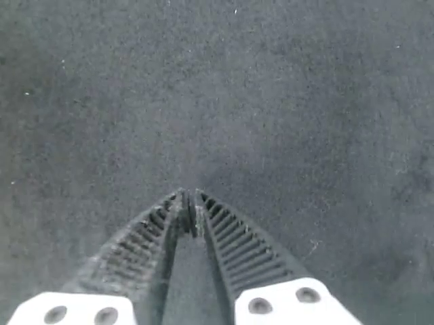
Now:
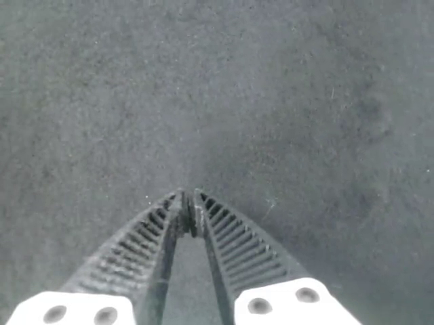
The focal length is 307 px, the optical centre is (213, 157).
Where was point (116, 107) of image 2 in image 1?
[193, 116]
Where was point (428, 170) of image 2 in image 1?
out of view
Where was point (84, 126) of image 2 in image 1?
[159, 126]
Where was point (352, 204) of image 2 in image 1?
[386, 264]
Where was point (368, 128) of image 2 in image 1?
[415, 198]
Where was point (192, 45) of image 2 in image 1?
[277, 77]
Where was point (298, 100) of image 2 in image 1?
[360, 155]
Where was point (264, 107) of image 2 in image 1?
[328, 153]
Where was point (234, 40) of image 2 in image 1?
[315, 84]
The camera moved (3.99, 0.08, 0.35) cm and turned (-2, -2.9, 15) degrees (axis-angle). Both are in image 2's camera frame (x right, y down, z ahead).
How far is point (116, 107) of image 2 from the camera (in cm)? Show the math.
Match in image 1: (193, 116)
Lens distortion: small
With the camera's turn undone = (193, 116) rotated by (2, 2.9, -15) degrees = (197, 110)
Parallax in x = 197 - 116 = 81 px
Pixels from centre = 197 - 213 = -16 px
Depth = (focal length * move right - pixels from centre * move ahead) / parallax = (307 * 3.99 - (-16) * 0.35) / 81 = (1224.93 - (-5.6)) / 81 = 1230.53 / 81 = 15.2 cm
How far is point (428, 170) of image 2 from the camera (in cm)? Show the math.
Match in image 1: out of view, so can't triangulate
Depth ≈ 15.9 cm
